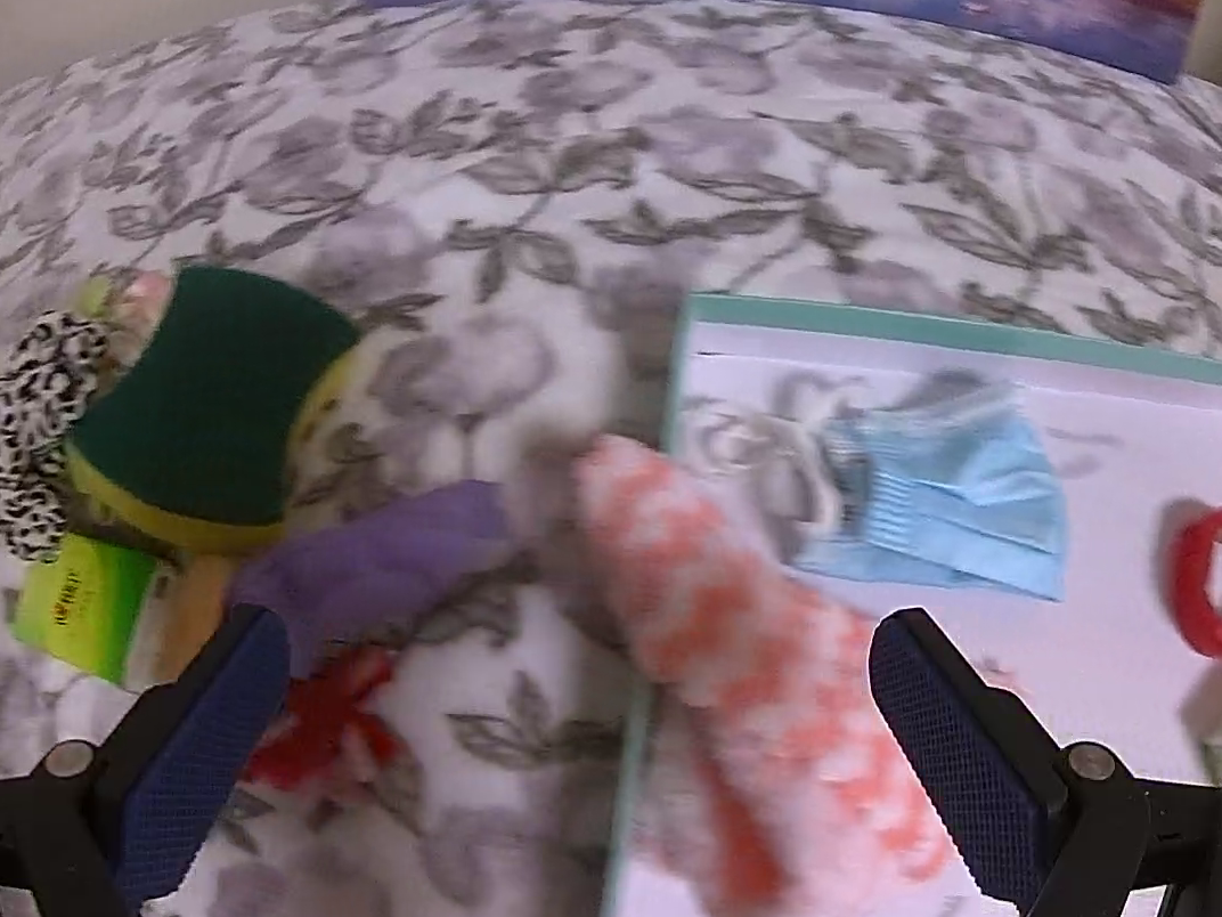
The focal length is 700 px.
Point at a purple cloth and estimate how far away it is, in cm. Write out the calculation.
Location: (391, 560)
Edges: (351, 521), (404, 625)
Size in the image = √((404 − 351)² + (625 − 521)²) = 117 px
Real size ≈ 3.1 cm
Depth = focal length × real size ÷ size in the image = 700 × 3.1 ÷ 117 = 18.5 cm
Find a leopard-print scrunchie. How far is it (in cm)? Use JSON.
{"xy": [26, 423], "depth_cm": 16.4}
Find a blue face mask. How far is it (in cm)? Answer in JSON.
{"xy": [961, 492], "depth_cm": 18.2}
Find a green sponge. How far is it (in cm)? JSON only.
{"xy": [220, 400], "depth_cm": 19.7}
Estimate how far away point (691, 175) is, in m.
0.288
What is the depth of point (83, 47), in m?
0.481
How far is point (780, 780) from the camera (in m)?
0.132
